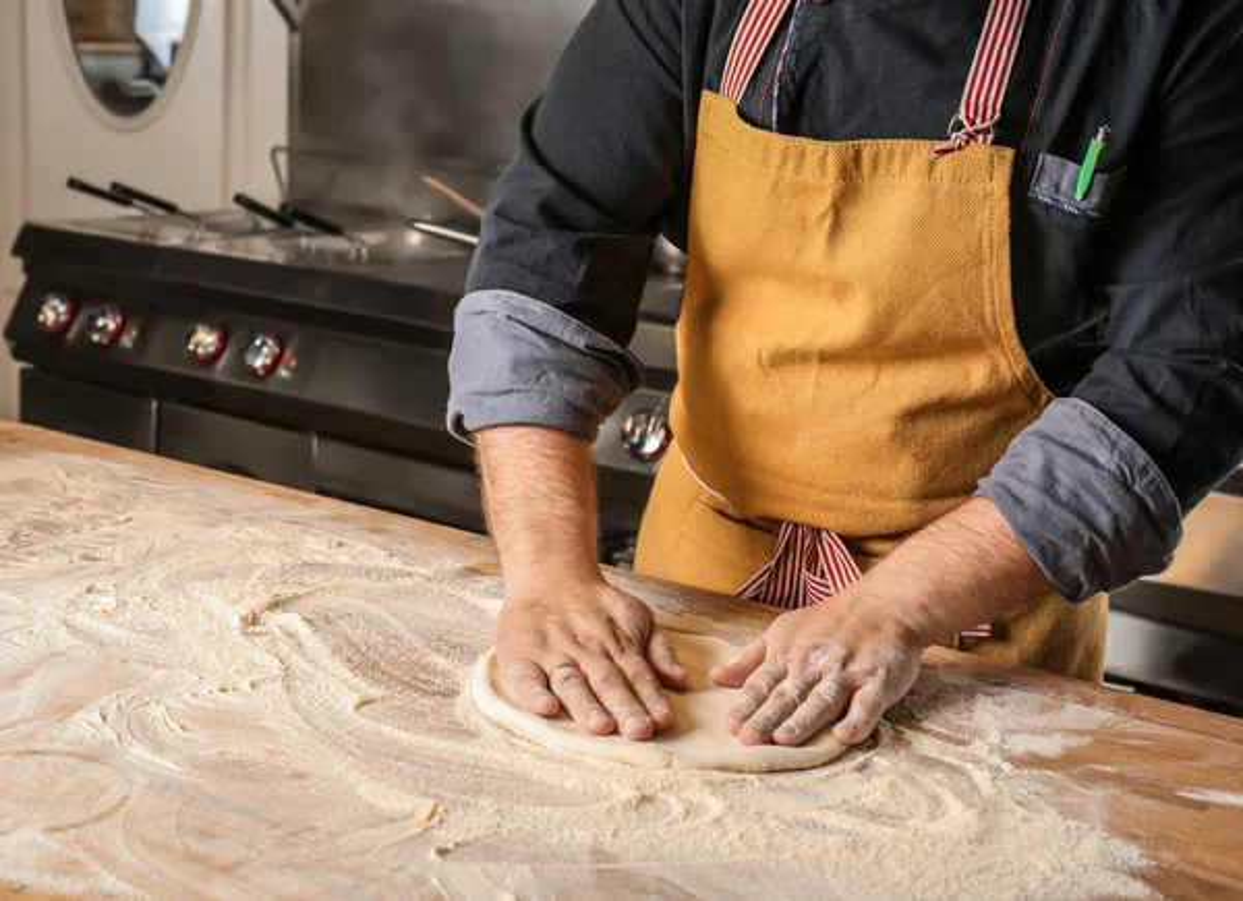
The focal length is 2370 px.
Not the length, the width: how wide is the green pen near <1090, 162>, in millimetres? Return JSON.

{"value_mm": 10}

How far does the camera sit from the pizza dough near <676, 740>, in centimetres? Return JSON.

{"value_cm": 148.1}

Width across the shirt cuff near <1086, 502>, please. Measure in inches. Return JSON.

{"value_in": 5.1}

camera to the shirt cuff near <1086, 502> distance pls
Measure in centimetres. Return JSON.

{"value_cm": 159.2}

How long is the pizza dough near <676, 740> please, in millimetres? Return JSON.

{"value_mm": 229}

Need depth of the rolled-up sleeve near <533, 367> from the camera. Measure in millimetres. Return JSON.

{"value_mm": 1737}

